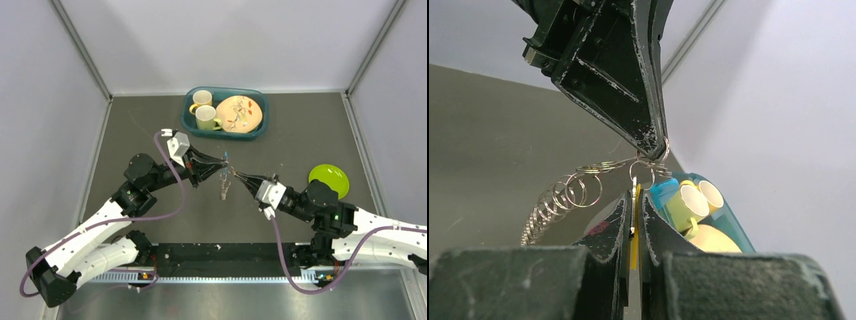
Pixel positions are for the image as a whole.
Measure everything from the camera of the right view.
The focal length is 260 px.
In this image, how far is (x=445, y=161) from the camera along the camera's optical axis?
44.2 centimetres

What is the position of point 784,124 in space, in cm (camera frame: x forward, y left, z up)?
(67.9, -37.1, 9.9)

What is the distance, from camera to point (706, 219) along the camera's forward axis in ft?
2.317

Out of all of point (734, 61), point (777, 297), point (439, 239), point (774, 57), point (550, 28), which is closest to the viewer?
point (777, 297)

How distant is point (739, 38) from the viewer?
77.0 centimetres

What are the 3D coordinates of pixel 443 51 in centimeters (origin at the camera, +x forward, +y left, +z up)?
(59.8, 46.1, 25.6)

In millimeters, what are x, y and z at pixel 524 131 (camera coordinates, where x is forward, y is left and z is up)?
(588, 267, 71)

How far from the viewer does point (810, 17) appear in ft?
2.091

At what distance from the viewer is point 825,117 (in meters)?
0.615

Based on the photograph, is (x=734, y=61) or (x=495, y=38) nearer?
(x=495, y=38)

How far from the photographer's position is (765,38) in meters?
0.717

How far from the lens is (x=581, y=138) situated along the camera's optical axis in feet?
2.256

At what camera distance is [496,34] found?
0.617 meters

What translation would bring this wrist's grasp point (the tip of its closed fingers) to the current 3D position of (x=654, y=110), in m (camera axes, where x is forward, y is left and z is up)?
(0.016, -0.012, 0.053)

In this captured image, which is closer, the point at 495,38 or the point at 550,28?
the point at 550,28

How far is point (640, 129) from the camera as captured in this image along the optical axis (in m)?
0.169

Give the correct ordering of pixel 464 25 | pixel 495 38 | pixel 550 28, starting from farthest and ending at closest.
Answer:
pixel 495 38
pixel 464 25
pixel 550 28

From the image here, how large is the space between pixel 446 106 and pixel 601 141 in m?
0.353

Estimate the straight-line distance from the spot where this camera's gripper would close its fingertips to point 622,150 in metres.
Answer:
0.608

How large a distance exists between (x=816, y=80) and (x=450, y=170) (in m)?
0.799

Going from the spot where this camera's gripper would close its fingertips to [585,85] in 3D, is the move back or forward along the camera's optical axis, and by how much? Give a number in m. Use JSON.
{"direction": "forward", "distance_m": 0.032}

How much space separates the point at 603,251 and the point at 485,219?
42.6 cm

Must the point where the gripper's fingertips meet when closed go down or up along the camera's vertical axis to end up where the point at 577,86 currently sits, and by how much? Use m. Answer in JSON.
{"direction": "up", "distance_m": 0.072}

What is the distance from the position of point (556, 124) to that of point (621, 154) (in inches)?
7.50

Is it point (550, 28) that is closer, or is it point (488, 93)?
point (550, 28)

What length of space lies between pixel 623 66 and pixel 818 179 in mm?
637

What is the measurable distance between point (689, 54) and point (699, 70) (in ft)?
0.256
